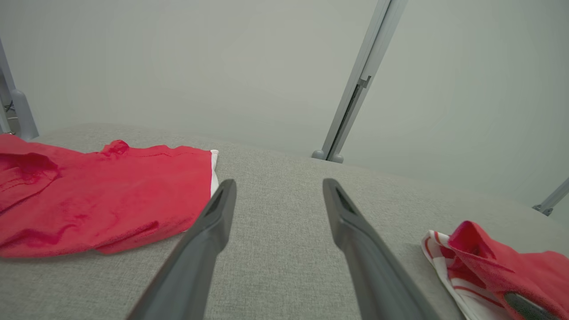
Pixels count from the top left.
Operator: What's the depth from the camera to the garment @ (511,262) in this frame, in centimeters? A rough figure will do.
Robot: 19 cm from the camera.
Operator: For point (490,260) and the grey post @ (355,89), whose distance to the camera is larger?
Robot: The grey post @ (355,89) is farther.
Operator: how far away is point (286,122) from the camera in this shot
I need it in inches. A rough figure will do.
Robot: It's 27 in away.
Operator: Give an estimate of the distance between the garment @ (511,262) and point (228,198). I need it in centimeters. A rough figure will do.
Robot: Roughly 26 cm.
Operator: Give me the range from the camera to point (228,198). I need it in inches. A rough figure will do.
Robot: Maybe 4 in.
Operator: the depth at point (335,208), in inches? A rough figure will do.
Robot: 3 in or so.
